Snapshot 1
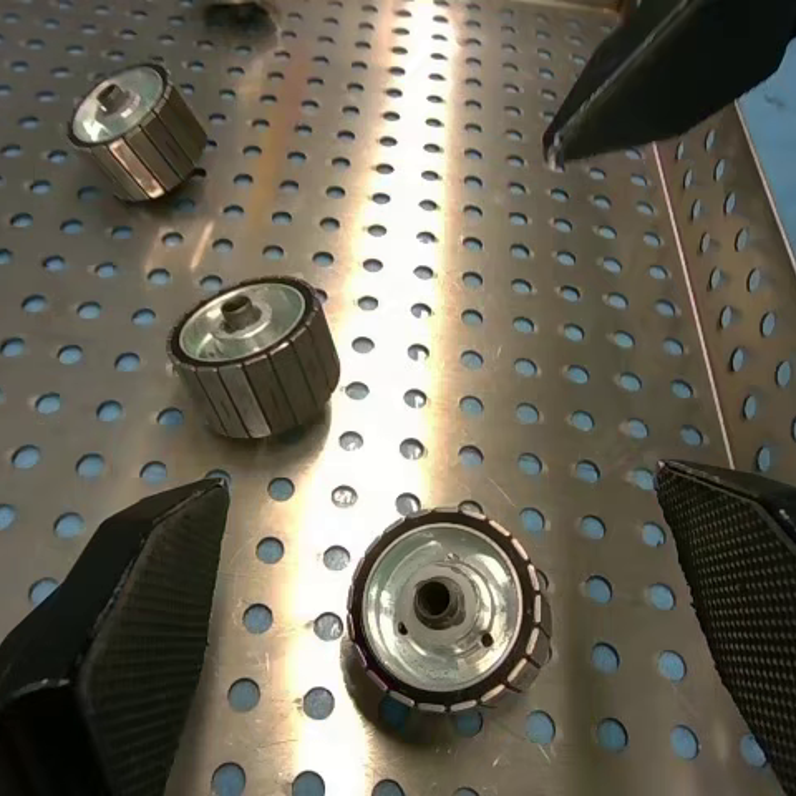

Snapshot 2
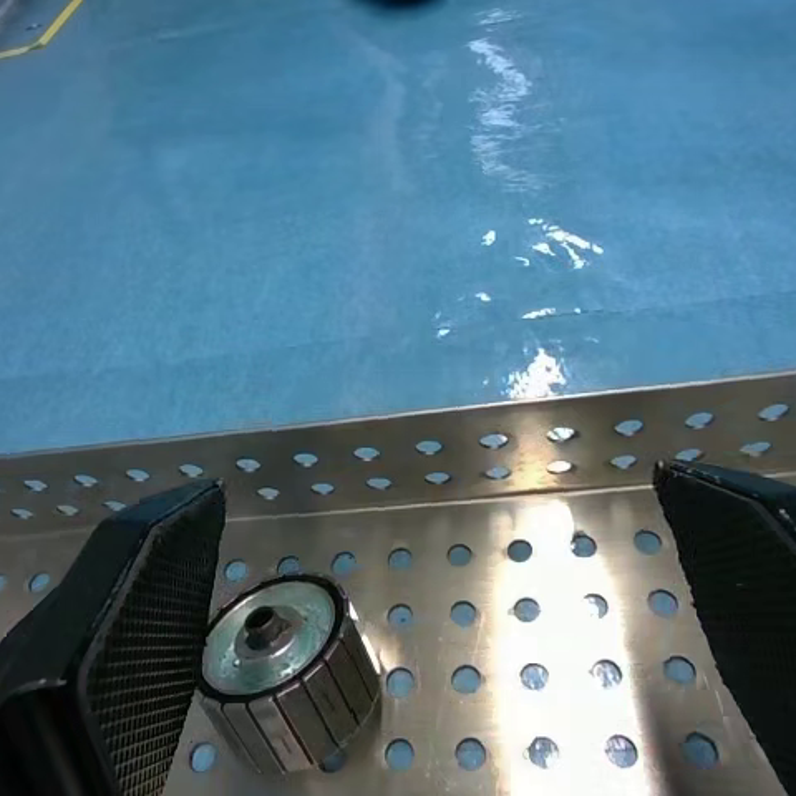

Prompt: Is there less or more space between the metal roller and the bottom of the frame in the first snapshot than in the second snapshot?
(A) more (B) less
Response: A

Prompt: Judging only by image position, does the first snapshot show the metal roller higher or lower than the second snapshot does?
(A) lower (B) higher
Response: B

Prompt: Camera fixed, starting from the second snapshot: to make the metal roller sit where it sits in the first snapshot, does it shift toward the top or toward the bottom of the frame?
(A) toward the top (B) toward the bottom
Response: A

